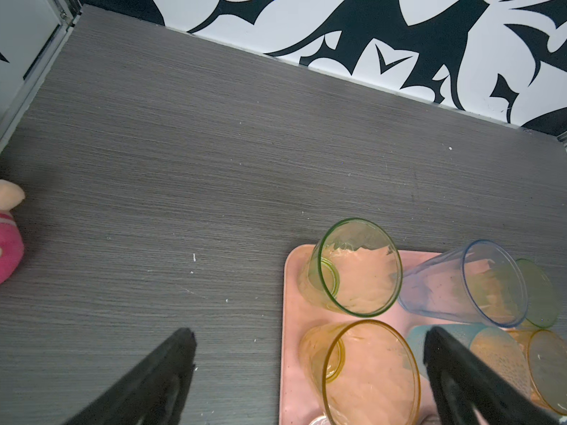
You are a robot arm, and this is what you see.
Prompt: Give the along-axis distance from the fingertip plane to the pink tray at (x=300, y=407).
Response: About 0.092 m.

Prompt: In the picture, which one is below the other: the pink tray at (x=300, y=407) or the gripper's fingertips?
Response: The pink tray at (x=300, y=407).

